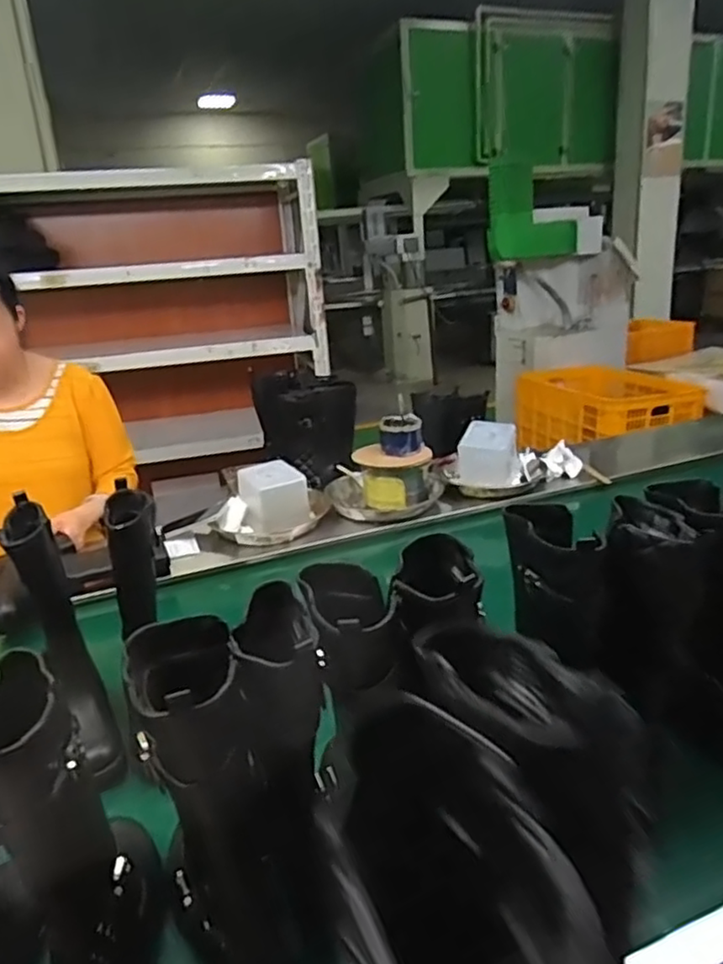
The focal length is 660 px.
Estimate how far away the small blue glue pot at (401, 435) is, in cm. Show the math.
Edge pixels: (378, 435), (422, 435)
Real span ≈ 9.0 cm
Apparent span = 422 - 378 = 44 px
Distance from the camera = focal length * real span / apparent span = 660 * 9.0 / 44 = 135.0 cm
